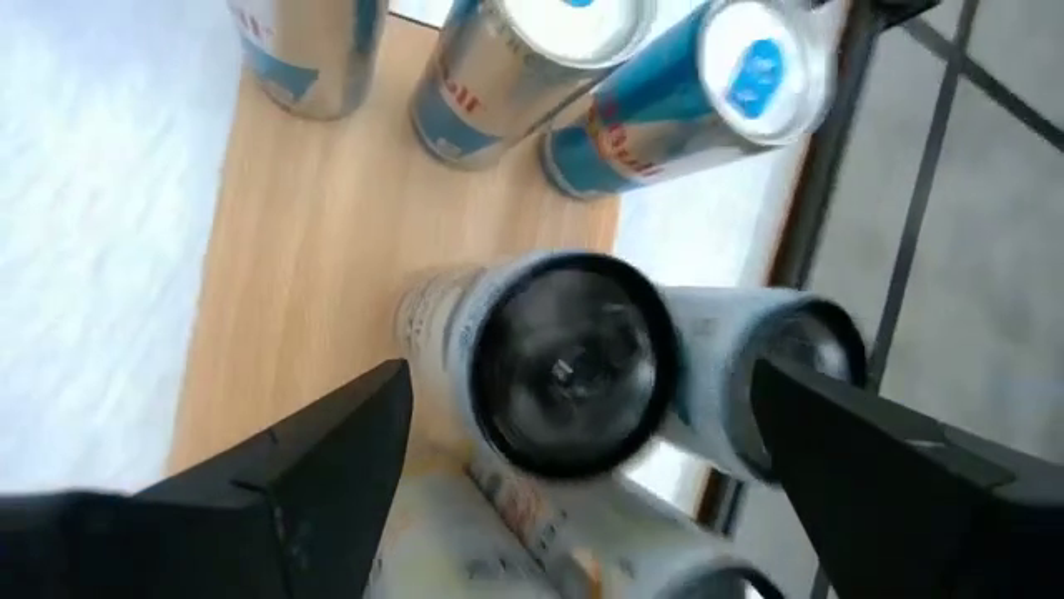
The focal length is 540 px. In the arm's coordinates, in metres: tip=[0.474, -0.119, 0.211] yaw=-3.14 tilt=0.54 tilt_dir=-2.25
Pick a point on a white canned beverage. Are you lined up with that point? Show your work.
White canned beverage: pixel (537, 333)
Going straight down, the gripper lands at: (546, 382)
Error right in the picture ≈ -0.003 m
Error up in the picture ≈ 0.011 m
Picture right, in the arm's axes = (cos(yaw), sin(yaw)) = (cos(-3.14), sin(-3.14)) = (-1.000, -0.002)
Picture up, in the arm's axes = (-sin(yaw), cos(yaw)) = (0.002, -1.000)
Move = error right × picture right + error up × picture up = -0.003 × (-1.000, -0.002) + 0.011 × (0.002, -1.000) = (0.003, -0.011) m
Target = tip + move = (0.474, -0.119) + (0.003, -0.011) = (0.477, -0.130) m
Length of the move = √(0.003² + (-0.011)²) = 0.011 m
Lined up (within 0.02 m)? 0.011 < 0.02, so yes
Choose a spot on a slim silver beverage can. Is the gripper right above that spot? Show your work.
Slim silver beverage can: pixel (308, 39)
Going straight down, the gripper lands at: (546, 382)
Error right in the picture ≈ -0.056 m
Error up in the picture ≈ 0.101 m
Picture right, in the arm's axes = (cos(yaw), sin(yaw)) = (cos(-3.14), sin(-3.14)) = (-1.000, -0.002)
Picture up, in the arm's axes = (-sin(yaw), cos(yaw)) = (0.002, -1.000)
Move = error right × picture right + error up × picture up = -0.056 × (-1.000, -0.002) + 0.101 × (0.002, -1.000) = (0.056, -0.101) m
Target = tip + move = (0.474, -0.119) + (0.056, -0.101) = (0.530, -0.220) m
Length of the move = √(0.056² + (-0.101)²) = 0.115 m
Lined up (within 0.02 m)? 0.115 ≥ 0.02, so no
